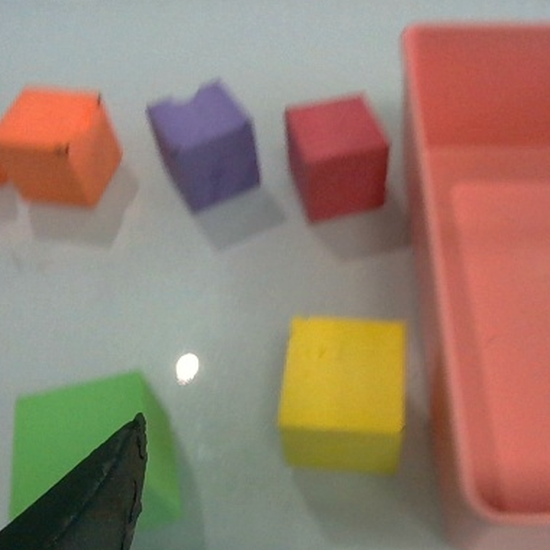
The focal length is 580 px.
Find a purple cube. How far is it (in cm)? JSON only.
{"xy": [206, 141], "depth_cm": 39.1}
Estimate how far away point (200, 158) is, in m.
0.399
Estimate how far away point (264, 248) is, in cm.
41.7
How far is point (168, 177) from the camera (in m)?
0.460
